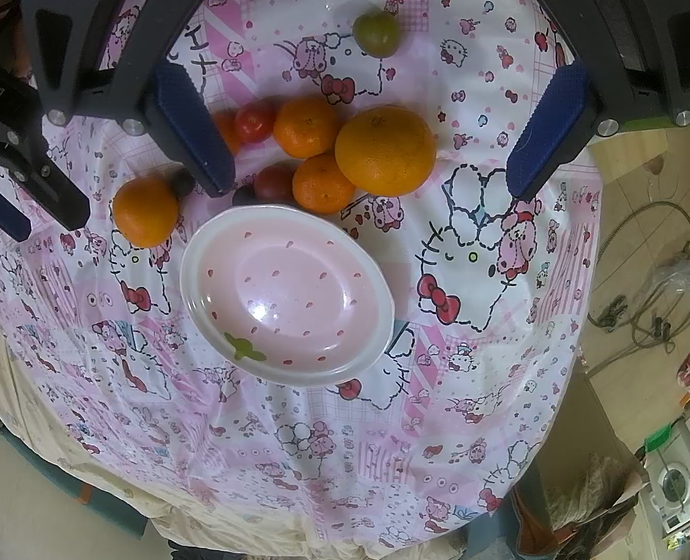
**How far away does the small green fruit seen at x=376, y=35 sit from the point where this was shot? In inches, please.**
5.8

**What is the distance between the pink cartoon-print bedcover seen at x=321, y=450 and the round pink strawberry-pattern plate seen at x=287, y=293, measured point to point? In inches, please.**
10.3

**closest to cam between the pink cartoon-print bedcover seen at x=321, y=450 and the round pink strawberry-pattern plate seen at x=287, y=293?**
round pink strawberry-pattern plate

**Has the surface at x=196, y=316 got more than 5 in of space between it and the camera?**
yes

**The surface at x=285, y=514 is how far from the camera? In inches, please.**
25.8

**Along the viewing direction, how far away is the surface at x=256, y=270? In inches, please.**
11.2

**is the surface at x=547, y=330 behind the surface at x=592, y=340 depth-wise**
no

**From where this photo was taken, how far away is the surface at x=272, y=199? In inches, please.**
8.8

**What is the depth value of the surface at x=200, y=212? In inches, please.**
10.0

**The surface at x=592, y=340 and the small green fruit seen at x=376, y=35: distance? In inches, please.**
45.0

